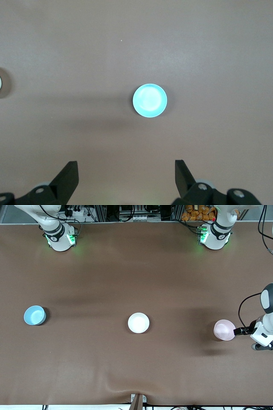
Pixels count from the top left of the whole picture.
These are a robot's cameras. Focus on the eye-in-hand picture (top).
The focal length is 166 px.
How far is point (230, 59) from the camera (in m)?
0.591
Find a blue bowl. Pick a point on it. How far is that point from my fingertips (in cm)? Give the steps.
Where the fingertips would meet: at (126, 163), depth ≈ 16.4 cm
Blue bowl: at (149, 101), depth ≈ 62.1 cm
Ahead = object depth - fingertip depth = 62.1 - 16.4 = 45.7 cm
Right of the fingertips ≈ 5.7 cm
Down from the fingertips ≈ -6.8 cm
Straight-line distance = √(ahead² + right² + down²) = √(45.7² + 5.7² + (-6.8)²) = 46.6 cm
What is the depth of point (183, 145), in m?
0.651
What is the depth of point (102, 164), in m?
0.676
